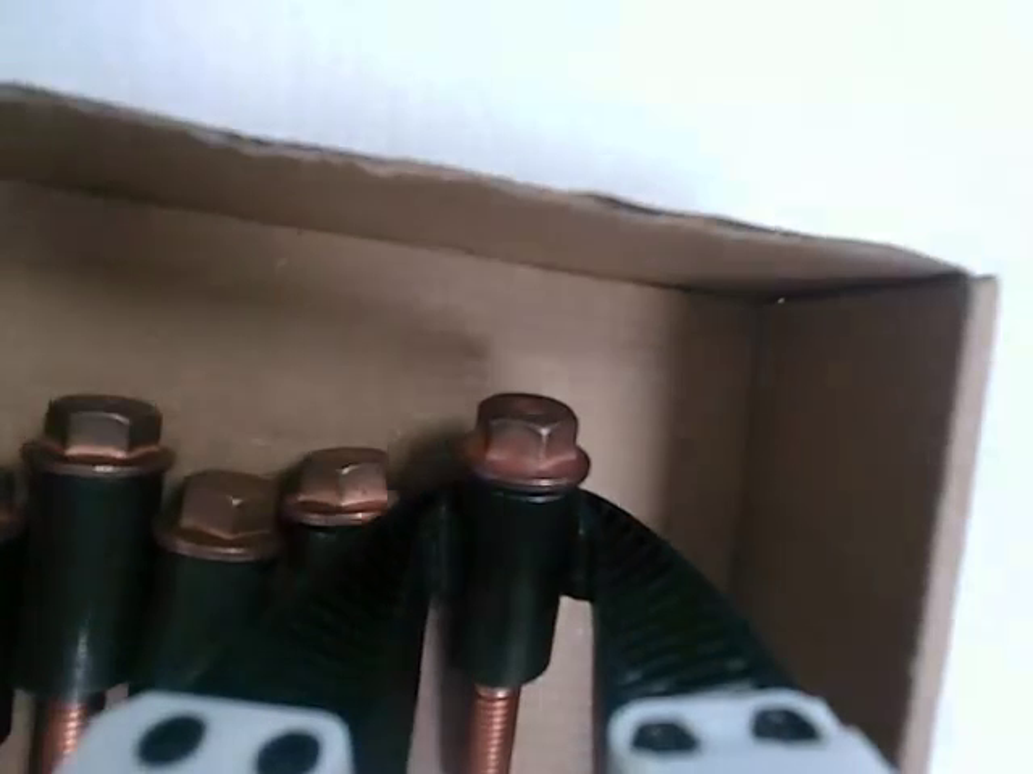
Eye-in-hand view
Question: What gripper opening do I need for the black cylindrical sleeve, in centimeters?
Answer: ~1.7 cm

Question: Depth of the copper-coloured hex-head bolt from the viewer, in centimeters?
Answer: ~10.9 cm

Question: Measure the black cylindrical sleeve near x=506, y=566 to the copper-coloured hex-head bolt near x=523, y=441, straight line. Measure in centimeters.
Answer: ~2.1 cm

